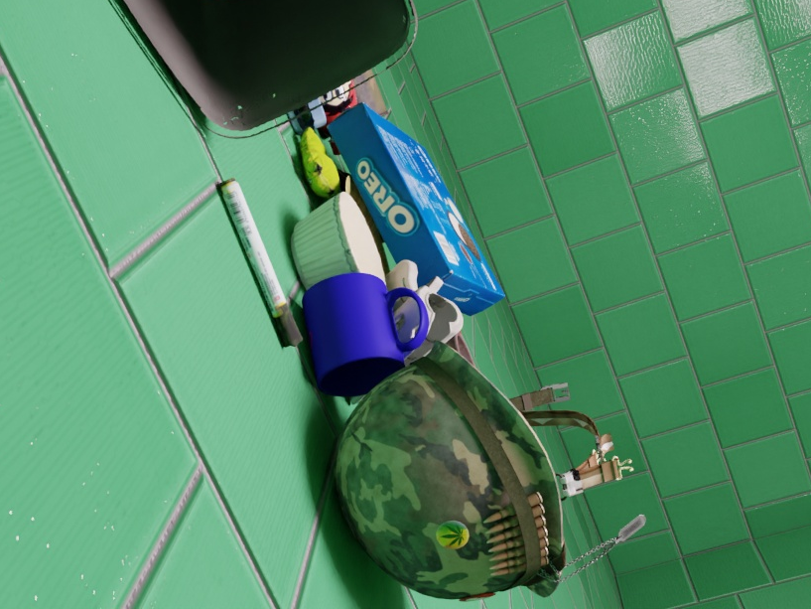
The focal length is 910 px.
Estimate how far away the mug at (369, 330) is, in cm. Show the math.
Opposite edges: (304, 325), (428, 325)
Real size ≈ 11.0 cm
Size in pixels = 428 - 304 = 124 px
Distance from the camera = focal length * real size / size in pixels = 910 * 11.0 / 124 = 80.7 cm
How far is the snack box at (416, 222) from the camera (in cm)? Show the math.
Opposite edges: (357, 105), (470, 315)
Real size ≈ 28.4 cm
Size in pixels = sqrt((470 - 357)^2 + (315 - 105)^2) = 238 px
Distance from the camera = focal length * real size / size in pixels = 910 * 28.4 / 238 = 108.6 cm
